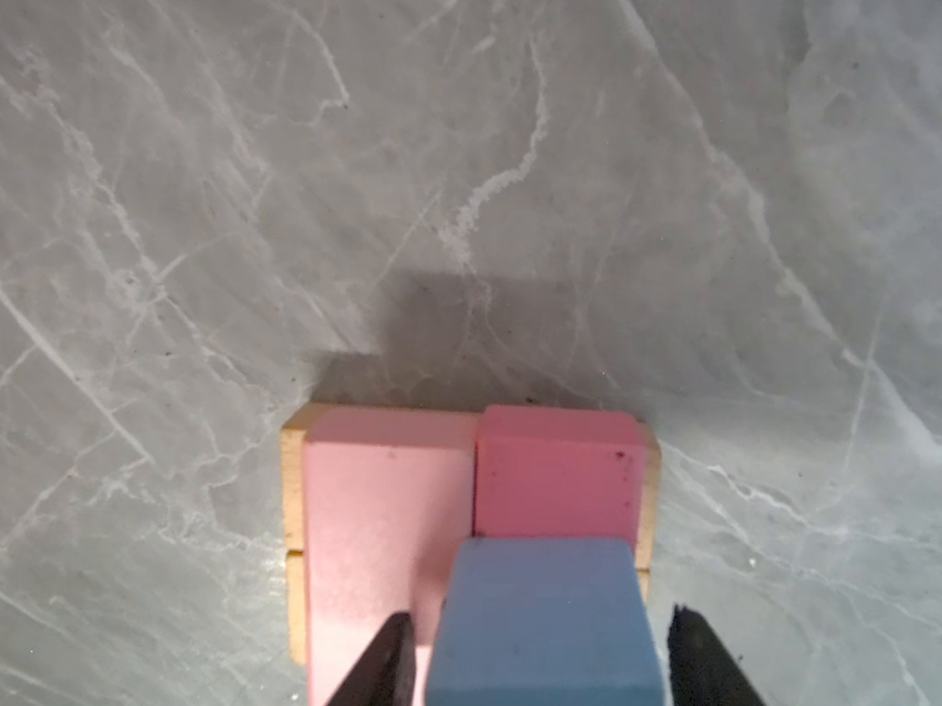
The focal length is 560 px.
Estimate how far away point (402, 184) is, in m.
0.114
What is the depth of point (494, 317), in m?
0.120
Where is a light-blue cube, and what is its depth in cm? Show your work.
Location: (542, 668)
Endpoints: (426, 687), (663, 687)
Apparent size = 663 - 426 = 237 px
Physical size ~ 2.9 cm
Depth = focal length * physical size / apparent size = 560 * 2.9 / 237 = 6.9 cm
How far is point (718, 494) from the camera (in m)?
0.128
